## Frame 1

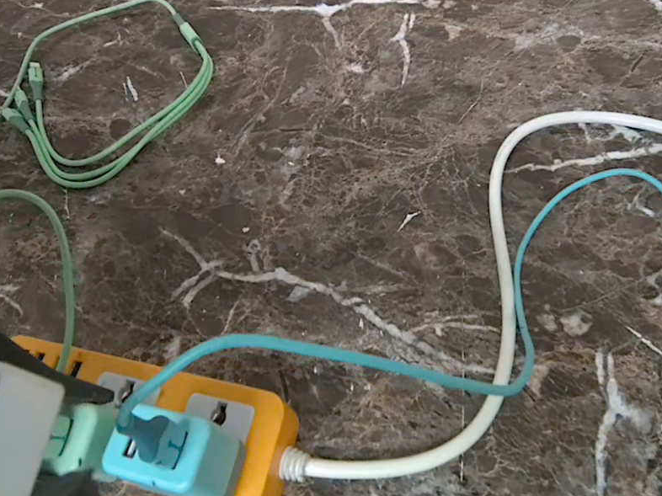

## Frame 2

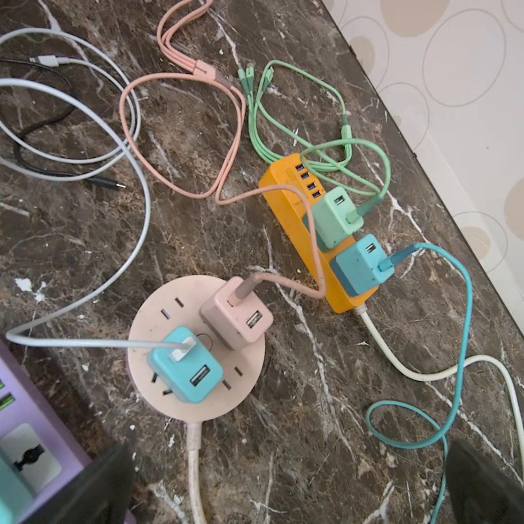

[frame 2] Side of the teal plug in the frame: right.
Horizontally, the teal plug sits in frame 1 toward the left.
